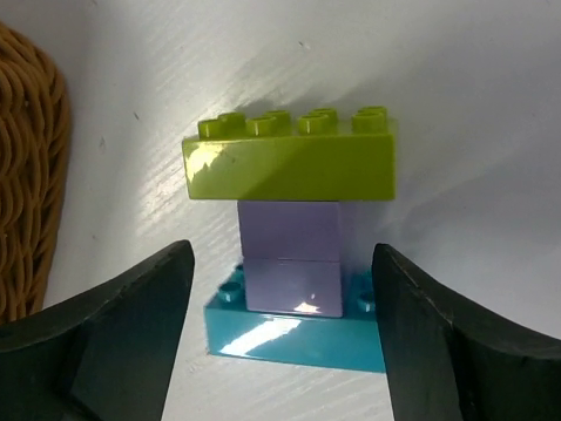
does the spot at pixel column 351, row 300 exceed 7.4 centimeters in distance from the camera Yep.
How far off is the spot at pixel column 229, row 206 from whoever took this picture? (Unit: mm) Approximately 178 millimeters.
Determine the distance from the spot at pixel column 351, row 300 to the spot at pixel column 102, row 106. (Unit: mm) Approximately 118 millimeters.
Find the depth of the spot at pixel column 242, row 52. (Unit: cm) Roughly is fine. Approximately 16 centimeters.
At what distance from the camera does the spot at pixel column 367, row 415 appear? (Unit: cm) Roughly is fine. Approximately 19 centimeters.
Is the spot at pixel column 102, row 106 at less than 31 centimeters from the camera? Yep.
